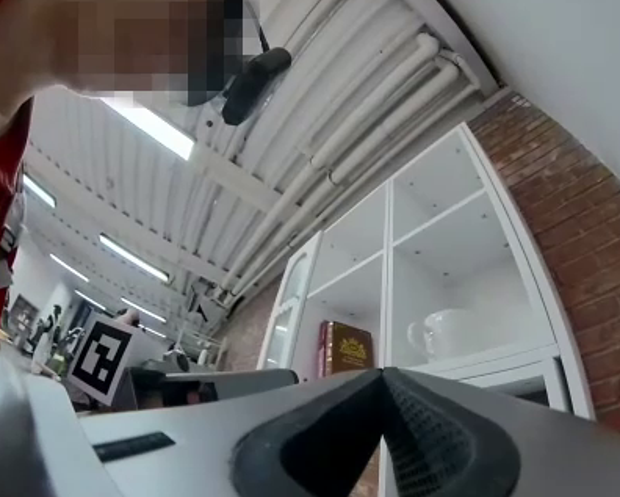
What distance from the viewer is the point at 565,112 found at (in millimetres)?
401

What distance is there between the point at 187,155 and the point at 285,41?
3.409 ft

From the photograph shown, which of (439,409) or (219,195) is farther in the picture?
(219,195)

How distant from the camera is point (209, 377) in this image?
6.64 inches

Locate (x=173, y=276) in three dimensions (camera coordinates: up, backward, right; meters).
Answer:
(-0.484, -4.229, -2.479)

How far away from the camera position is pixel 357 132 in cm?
128.1

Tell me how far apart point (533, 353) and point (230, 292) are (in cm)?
346.0

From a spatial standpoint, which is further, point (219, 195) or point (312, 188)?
point (219, 195)

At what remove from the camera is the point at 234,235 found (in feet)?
9.771

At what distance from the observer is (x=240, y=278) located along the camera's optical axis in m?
3.085

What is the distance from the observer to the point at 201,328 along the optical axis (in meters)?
4.224

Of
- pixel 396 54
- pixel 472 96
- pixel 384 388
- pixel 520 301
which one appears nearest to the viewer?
pixel 384 388

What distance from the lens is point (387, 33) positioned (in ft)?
3.542

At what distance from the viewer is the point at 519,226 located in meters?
0.267

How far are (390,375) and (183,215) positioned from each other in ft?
10.821

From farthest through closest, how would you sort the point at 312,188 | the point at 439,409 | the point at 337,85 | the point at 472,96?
the point at 312,188 > the point at 337,85 > the point at 472,96 > the point at 439,409

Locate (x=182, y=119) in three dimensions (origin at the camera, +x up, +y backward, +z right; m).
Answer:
(1.068, -1.897, -1.140)

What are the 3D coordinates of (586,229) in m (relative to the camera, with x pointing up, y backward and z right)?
(0.053, -0.328, 0.670)

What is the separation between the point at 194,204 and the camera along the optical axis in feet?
8.971

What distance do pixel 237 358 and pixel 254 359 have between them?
0.723 meters

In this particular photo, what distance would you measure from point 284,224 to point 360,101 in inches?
46.73

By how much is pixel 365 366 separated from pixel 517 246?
1.969 ft
